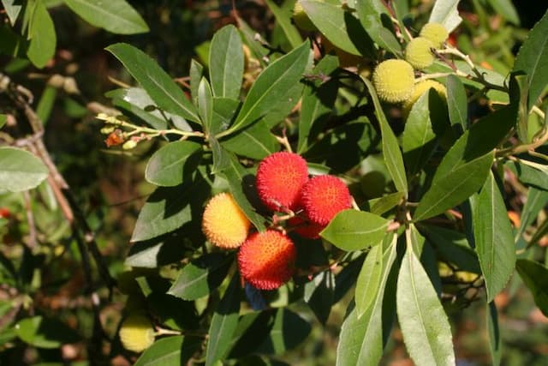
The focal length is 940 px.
The unripe green fruit at pixel [394, 81] is roughly 0.7 inches across.
The real width of the red fruit at pixel [281, 180] is roughly 0.7 inches.
In reality, the yellow fruit at pixel [224, 222] is 0.7 inches wide.
